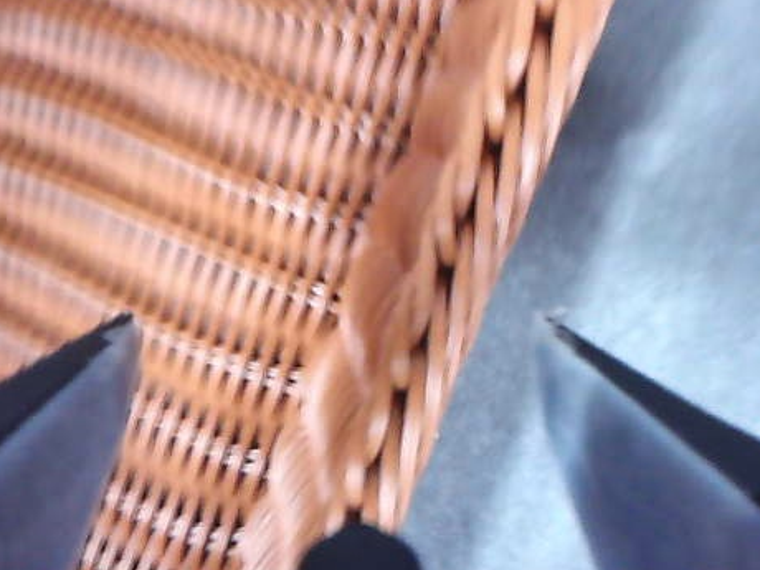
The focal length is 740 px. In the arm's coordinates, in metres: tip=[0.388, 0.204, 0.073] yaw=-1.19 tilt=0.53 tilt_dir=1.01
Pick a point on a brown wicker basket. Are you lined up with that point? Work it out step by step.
Brown wicker basket: at (225, 66)
Where the gripper would land: (355, 330)
Offset right in the image ≈ -0.050 m
Offset up in the image ≈ 0.061 m
Image right, in the arm's axes = (cos(yaw), sin(yaw)) = (cos(-1.19), sin(-1.19)) = (0.372, -0.928)
Image up, in the arm's axes = (-sin(yaw), cos(yaw)) = (0.928, 0.372)
Move = offset right × image right + offset up × image up = -0.050 × (0.372, -0.928) + 0.061 × (0.928, 0.372) = (0.038, 0.069) m
Target = tip + move = (0.388, 0.204) + (0.038, 0.069) = (0.426, 0.273) m
Length of the move = √(0.038² + 0.069²) = 0.079 m
Lined up (within 0.02 m)? 0.079 ≥ 0.02, so no
